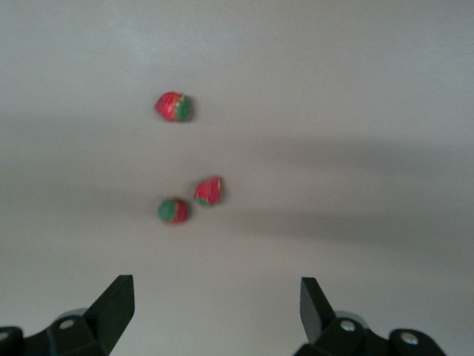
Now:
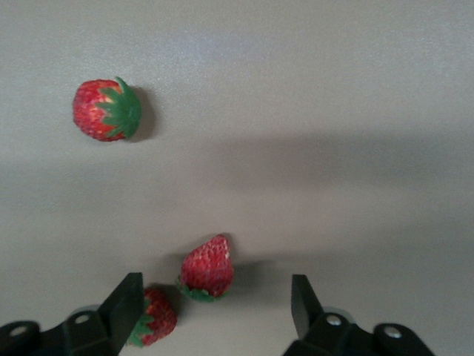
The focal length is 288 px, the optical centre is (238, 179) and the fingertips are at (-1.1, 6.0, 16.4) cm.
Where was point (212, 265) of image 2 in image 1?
[211, 190]
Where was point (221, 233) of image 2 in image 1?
[218, 176]
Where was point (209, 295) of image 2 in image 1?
[208, 203]
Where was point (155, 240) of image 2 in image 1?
[183, 174]
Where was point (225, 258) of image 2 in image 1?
[217, 189]
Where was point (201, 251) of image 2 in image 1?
[206, 183]
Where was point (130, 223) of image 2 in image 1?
[172, 163]
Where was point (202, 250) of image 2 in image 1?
[207, 183]
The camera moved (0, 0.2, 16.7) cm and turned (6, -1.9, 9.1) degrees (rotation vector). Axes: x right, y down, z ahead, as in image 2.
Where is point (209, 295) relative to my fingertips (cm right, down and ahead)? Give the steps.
Match in image 1: (208, 203)
Lens distortion: small
With the camera's turn undone = (208, 203) rotated by (-6, 1.9, -9.1) degrees = (224, 237)
Shift in y = 237 - 295 = -58 px
Pixels from centre = 237 - 179 = 58 px
Depth = (focal length * move down - pixels from centre * move ahead) / shift = (288 * 0.2 - 58 * 16.7) / (-58) = (57.6 - 968.6) / (-58) = -911 / (-58) = 15.7 cm
Right of the camera = (x - centre x) * depth / focal length = (209 - 238) * 15.7 / 288 = -1.6 cm
Down from the camera = (y - centre y) * depth / focal length = (295 - 179) * 15.7 / 288 = 6.3 cm
Offset = (right, down, depth) - fingertips = (-1.6, 6.3, 15.7) - (-1.1, 6.0, 16.4) = (-0.5, 0.3, -0.7) cm
Is that point where the fingertips would close? yes
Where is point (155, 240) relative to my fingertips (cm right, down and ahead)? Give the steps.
Match in image 1: (183, 174)
Lens distortion: small
With the camera's turn undone = (183, 174) rotated by (-6, 1.9, -9.1) degrees = (195, 212)
Shift in x = 195 - 155 = 40 px
Pixels from centre = 195 - 238 = -43 px
Depth = (focal length * move right - pixels from centre * move ahead) / shift = (288 * 0 - (-43) * 16.7) / 40 = (0 - (-718.1)) / 40 = 718.1 / 40 = 18.0 cm
Right of the camera = (x - centre x) * depth / focal length = (155 - 238) * 18.0 / 288 = -5.2 cm
Down from the camera = (y - centre y) * depth / focal length = (240 - 179) * 18.0 / 288 = 3.8 cm
Offset = (right, down, depth) - fingertips = (-5.2, 3.8, 18.0) - (-1.1, 6.0, 16.4) = (-4.1, -2.2, 1.6) cm
Is that point where the fingertips would close? no
